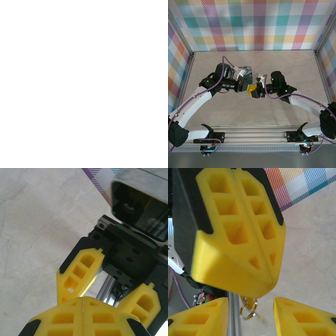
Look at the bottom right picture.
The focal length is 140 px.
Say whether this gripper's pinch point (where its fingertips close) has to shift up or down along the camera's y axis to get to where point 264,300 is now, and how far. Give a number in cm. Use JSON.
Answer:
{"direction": "down", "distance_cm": 9.0}

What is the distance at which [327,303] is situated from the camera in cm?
28.0

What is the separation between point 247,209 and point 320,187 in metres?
0.714

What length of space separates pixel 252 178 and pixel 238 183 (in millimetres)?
12

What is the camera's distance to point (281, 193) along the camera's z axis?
62.8 centimetres

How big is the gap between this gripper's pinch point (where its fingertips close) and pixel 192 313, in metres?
0.038

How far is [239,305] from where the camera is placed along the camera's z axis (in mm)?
386

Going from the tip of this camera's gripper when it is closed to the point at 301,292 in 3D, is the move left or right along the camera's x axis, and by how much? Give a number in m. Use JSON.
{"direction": "right", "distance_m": 0.117}

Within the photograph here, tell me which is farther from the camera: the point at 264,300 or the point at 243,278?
the point at 264,300

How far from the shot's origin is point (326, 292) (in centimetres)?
29.3

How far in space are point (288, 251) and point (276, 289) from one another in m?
0.130

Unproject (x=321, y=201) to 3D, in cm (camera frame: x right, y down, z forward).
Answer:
(25.9, -19.0, 51.5)

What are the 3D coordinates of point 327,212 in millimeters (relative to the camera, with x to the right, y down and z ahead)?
(251, -131, 458)

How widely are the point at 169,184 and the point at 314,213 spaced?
50.3 cm

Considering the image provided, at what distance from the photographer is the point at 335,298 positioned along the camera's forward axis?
27.9 cm

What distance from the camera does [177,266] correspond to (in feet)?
1.146

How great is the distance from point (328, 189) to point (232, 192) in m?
0.608

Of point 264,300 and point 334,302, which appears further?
point 264,300

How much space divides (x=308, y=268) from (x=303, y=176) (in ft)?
1.480

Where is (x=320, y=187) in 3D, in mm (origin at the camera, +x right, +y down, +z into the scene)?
(317, -301, 640)

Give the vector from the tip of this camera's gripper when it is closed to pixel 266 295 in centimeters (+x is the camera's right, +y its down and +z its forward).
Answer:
(4.0, 8.0, 26.9)

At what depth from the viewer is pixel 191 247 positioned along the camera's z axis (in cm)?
6.0

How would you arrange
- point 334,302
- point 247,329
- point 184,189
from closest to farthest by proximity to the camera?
point 184,189, point 334,302, point 247,329

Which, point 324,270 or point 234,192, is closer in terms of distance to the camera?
point 234,192

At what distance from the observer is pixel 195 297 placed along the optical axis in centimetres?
50.1

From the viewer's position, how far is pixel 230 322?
0.358 meters

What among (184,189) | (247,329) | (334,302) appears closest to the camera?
(184,189)
